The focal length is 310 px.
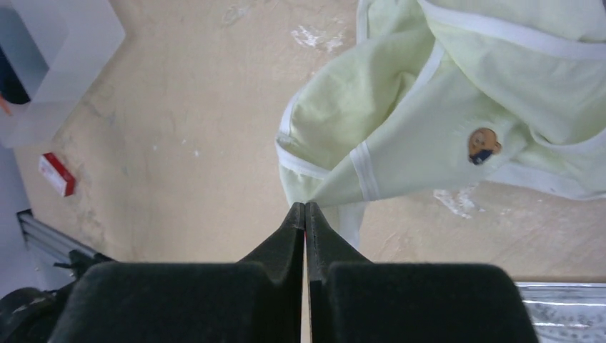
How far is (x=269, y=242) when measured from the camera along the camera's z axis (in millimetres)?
94

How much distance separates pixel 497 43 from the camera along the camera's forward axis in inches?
6.38

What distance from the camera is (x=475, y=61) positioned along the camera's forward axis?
16.7 centimetres

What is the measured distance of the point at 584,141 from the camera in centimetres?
16.8

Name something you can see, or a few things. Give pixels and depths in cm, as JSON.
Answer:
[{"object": "pale cream underwear", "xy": [436, 93], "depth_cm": 17.4}, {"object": "small bear emblem", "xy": [484, 143], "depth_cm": 18.1}, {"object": "tabletop", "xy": [179, 143], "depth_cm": 35.9}]

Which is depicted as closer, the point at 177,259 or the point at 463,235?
the point at 463,235

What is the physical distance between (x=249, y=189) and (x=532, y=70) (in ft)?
0.838

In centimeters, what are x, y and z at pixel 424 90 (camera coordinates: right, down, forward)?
(6.5, -4.9, 17.4)

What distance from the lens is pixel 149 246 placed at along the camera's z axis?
1.504 ft

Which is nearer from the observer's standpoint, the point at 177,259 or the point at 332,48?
the point at 332,48

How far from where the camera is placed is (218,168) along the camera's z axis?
1.122 feet

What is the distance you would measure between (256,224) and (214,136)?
0.105m

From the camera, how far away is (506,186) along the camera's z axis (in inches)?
8.51

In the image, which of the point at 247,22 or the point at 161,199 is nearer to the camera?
the point at 247,22

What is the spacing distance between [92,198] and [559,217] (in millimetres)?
594

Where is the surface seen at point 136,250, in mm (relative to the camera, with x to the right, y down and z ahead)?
(-268, 115, 480)

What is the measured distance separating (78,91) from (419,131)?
439mm

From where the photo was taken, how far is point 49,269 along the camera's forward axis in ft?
2.212
